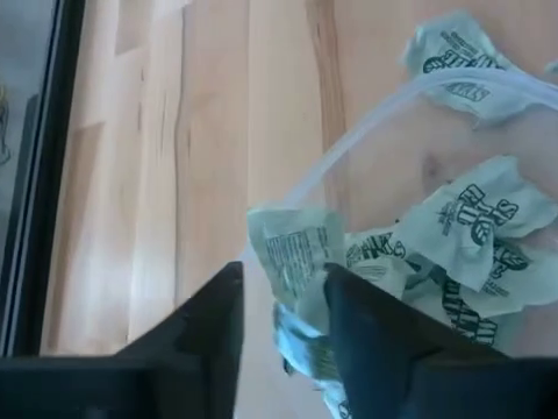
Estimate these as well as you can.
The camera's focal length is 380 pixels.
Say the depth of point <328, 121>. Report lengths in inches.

around 7.4 in

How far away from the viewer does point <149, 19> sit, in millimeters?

around 279 mm

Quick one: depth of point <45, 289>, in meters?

around 0.274 m

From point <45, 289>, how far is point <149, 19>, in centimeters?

around 22.1 cm

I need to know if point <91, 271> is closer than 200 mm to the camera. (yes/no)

no

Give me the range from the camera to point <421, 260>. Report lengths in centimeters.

around 12.9 cm

